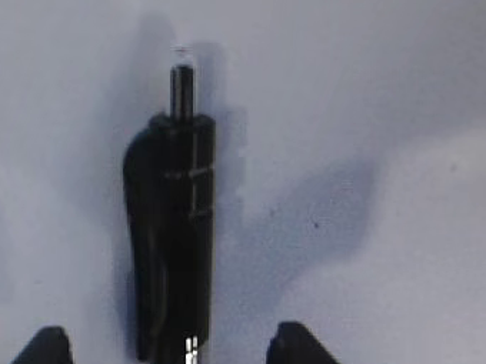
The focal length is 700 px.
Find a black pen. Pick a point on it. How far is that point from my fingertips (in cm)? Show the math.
Where the fingertips would meet: at (166, 346), depth ≈ 12.1 cm
Black pen: at (177, 227), depth ≈ 12.1 cm
Ahead = object depth − fingertip depth = 12.1 − 12.1 = 0.0 cm
Right of the fingertips ≈ 0.2 cm
Down from the fingertips ≈ -2.0 cm
Distance = √(ahead² + right² + down²) = √(0.0² + 0.2² + (-2.0)²) = 2.0 cm
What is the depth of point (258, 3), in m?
0.118
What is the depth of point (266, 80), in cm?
12.2
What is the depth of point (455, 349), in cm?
14.4
